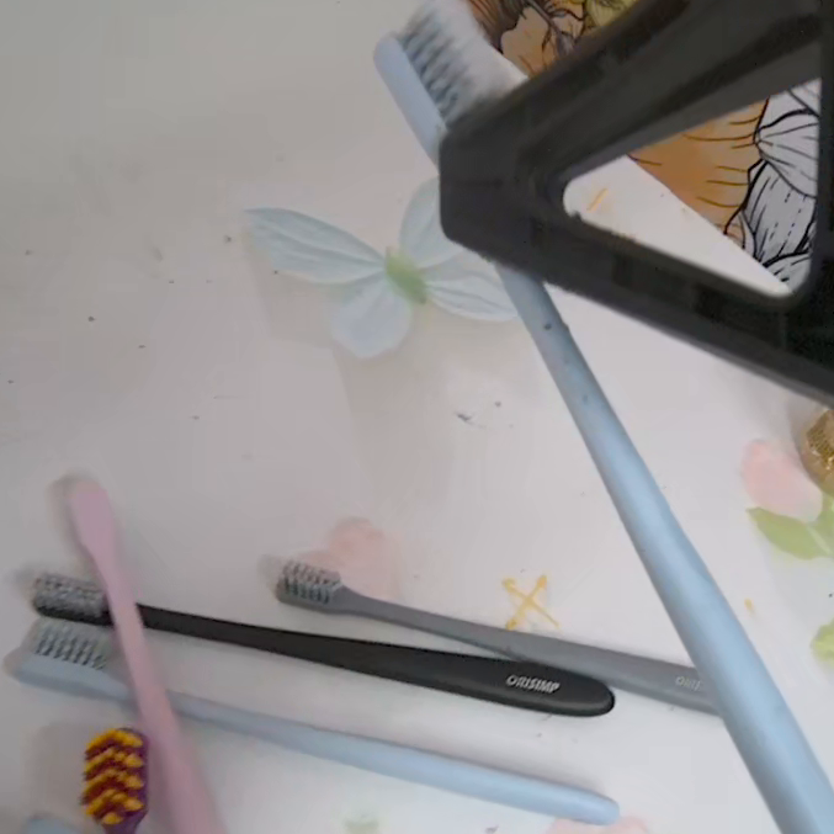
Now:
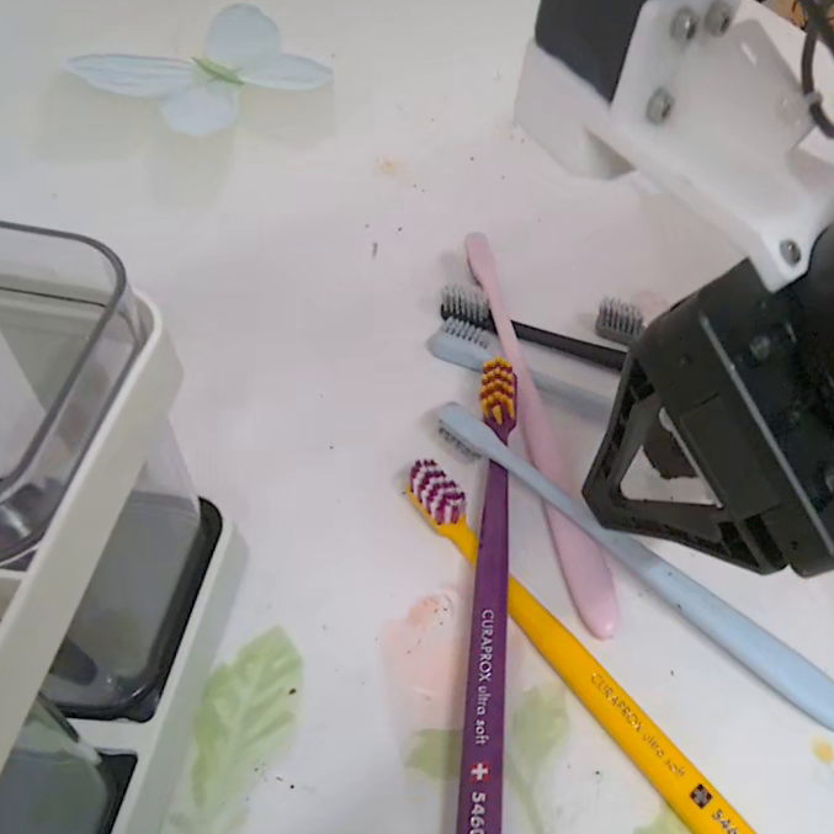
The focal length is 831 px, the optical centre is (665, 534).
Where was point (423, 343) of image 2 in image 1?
[2, 662]
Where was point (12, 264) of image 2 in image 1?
out of view
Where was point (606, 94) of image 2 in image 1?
moved
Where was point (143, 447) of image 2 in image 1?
out of view
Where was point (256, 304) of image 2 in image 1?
out of view
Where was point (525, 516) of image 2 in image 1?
out of view
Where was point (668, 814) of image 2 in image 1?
out of view
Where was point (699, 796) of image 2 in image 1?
out of view
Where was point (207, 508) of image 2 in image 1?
out of view
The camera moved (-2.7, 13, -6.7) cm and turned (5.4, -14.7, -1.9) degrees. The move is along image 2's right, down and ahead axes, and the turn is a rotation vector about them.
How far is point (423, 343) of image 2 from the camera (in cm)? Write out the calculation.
Same point in image 1: (2, 662)
Lens distortion: small, but non-square pixels can throw off triangulation
Depth ≈ 35.0 cm
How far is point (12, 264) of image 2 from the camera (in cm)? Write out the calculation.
Same point in image 1: out of view, so can't triangulate
Depth ≈ 19.5 cm
